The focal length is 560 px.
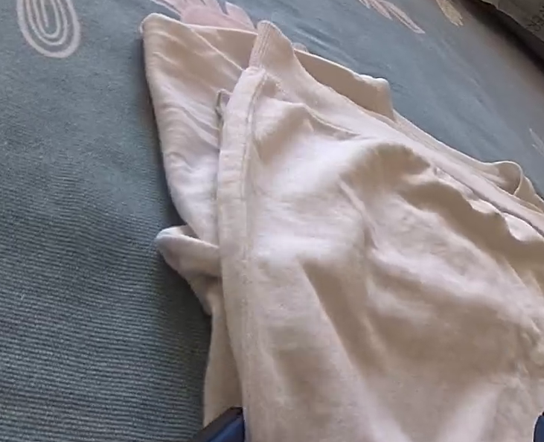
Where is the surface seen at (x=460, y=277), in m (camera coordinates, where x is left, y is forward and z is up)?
(-0.094, 0.266, -0.028)

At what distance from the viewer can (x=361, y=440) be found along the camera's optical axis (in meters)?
0.169

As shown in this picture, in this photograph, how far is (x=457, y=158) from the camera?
40.4cm

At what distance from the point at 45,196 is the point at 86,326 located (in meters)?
0.048

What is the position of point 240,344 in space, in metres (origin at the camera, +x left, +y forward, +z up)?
(0.010, 0.157, -0.035)

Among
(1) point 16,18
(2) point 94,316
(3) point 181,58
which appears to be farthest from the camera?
(3) point 181,58

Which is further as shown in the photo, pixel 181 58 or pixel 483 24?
pixel 483 24

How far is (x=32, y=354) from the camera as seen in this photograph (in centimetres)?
14.3

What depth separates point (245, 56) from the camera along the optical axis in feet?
0.955

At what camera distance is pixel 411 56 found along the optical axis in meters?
0.512

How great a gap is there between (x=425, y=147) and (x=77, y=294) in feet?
0.847

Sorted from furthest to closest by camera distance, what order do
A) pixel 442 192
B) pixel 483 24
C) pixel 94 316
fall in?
pixel 483 24 > pixel 442 192 > pixel 94 316

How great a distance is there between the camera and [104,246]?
17.9cm

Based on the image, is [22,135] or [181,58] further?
[181,58]

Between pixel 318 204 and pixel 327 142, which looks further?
pixel 327 142

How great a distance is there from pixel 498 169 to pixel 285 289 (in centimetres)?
31.9

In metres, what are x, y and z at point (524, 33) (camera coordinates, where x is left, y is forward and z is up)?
(-0.476, 0.973, 0.386)

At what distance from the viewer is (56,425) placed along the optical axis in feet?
0.443

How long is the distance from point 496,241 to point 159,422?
0.236 meters

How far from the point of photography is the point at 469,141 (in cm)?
45.4

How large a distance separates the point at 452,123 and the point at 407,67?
7.1cm

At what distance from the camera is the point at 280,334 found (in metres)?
0.170

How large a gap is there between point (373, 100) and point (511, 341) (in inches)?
7.04
